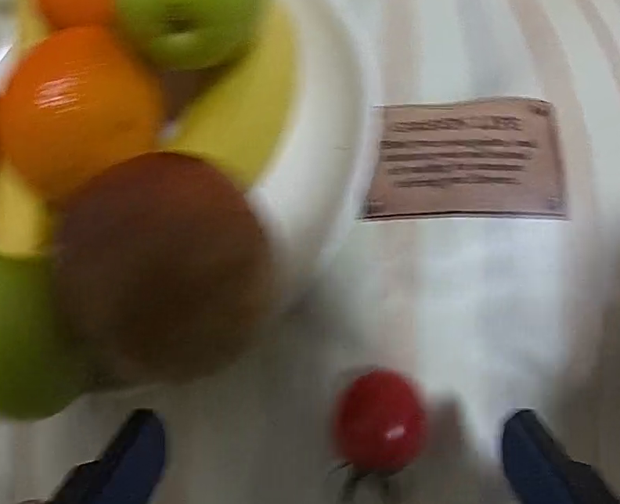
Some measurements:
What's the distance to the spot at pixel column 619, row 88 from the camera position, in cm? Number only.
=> 16.5
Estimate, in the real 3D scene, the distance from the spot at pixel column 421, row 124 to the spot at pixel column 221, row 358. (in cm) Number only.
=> 10.8
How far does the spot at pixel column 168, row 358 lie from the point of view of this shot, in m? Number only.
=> 0.112
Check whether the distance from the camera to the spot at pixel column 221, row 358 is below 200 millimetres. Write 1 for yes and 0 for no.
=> 1
